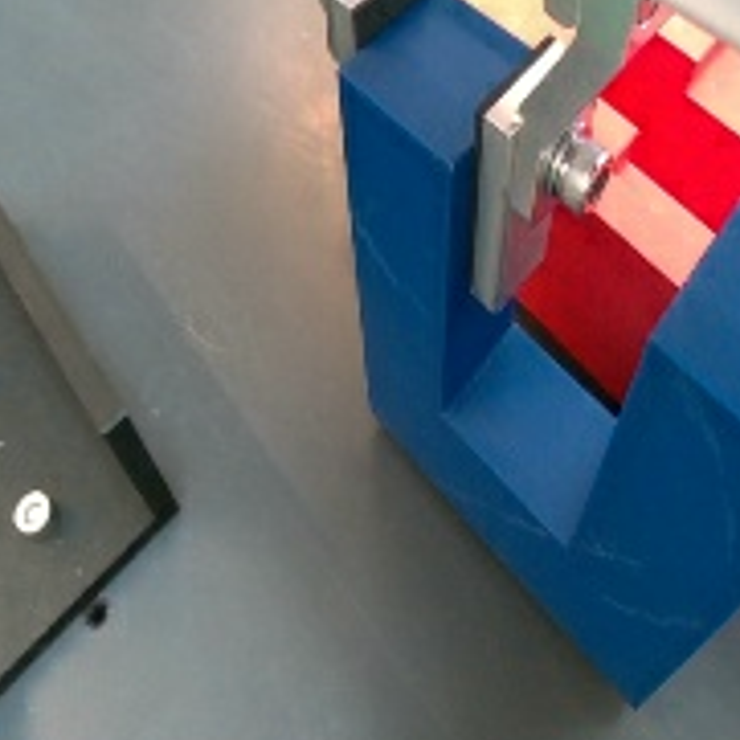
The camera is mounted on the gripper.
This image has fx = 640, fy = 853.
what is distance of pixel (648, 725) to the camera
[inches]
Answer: 6.8 in.
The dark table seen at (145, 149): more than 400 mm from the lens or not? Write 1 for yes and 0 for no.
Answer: 0
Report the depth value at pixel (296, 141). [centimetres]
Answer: 25.9 cm.
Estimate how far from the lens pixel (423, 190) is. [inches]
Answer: 4.9 in.
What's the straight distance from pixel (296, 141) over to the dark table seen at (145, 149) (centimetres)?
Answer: 6.1 cm.
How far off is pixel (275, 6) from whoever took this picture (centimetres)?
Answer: 29.2 cm.
